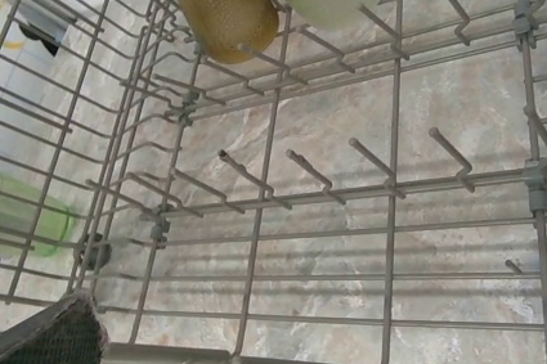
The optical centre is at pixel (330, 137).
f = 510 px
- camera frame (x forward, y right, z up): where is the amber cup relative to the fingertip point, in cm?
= (29.4, -8.2, 13.5)
